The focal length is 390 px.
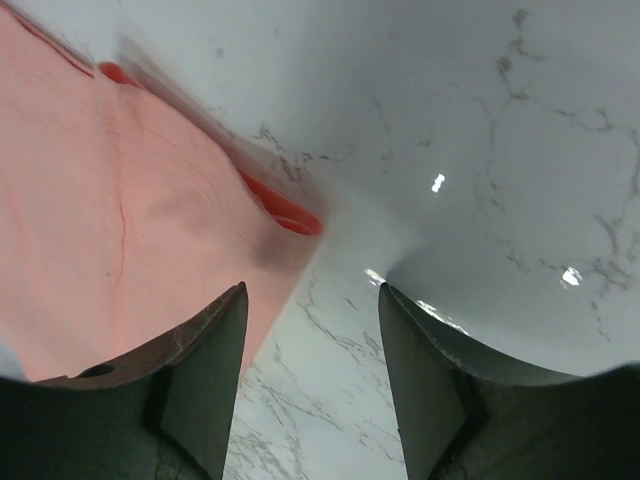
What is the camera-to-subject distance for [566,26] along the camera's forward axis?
8.5 centimetres

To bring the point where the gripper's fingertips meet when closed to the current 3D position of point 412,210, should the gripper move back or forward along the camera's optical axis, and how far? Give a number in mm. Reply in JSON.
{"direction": "back", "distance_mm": 22}

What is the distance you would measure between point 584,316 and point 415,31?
0.096m

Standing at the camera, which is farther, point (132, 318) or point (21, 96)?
point (132, 318)

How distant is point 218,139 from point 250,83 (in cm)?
3.0

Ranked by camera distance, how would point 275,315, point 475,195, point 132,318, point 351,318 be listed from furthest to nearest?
point 132,318 > point 275,315 > point 351,318 > point 475,195

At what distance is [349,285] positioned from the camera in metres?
0.159

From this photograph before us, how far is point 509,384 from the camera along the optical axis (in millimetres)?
57

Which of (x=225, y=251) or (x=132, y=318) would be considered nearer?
(x=225, y=251)

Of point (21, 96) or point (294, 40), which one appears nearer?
point (294, 40)

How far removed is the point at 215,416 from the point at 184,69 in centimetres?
12.1

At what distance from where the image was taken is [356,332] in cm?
17.2

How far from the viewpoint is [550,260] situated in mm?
113

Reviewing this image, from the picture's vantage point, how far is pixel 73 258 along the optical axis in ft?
0.964

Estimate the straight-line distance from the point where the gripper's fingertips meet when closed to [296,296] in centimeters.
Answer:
3.3

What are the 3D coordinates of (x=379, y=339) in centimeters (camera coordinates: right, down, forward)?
(2.6, 4.2, 16.7)

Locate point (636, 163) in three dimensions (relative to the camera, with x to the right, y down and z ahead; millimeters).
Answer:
(75, -18, 91)

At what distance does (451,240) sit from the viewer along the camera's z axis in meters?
0.125

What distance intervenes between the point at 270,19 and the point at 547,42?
0.251 feet

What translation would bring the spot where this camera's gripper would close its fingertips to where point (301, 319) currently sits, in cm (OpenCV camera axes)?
(-0.6, 1.7, 3.8)

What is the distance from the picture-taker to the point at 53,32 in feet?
0.567

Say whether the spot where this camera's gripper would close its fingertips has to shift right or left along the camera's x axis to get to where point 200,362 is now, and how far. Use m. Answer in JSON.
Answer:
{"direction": "left", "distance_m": 0.025}

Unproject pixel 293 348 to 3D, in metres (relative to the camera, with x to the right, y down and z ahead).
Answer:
(-0.013, 0.056, 0.204)

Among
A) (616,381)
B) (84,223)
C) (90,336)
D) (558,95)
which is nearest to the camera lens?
(616,381)

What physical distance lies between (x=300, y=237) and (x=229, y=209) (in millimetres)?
36

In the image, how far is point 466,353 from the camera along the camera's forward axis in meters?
0.083

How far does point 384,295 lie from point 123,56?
14.1 centimetres
